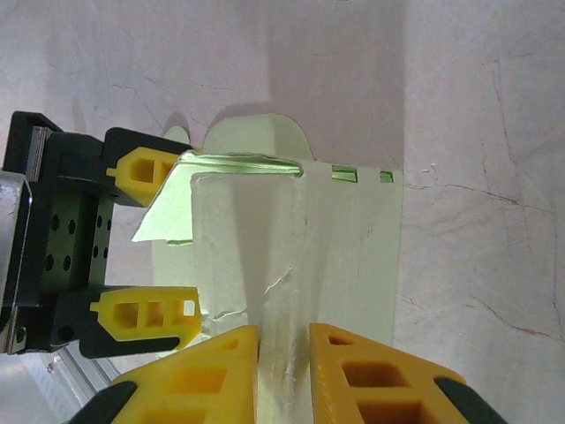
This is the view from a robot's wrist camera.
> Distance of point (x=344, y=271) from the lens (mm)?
114 mm
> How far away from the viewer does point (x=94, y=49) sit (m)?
0.292 m
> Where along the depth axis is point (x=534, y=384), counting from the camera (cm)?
14.3 cm
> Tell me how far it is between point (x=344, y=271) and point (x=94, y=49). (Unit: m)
0.298 m
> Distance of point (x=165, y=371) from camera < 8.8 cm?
yes
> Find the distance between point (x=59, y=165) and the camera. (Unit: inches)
5.5 in
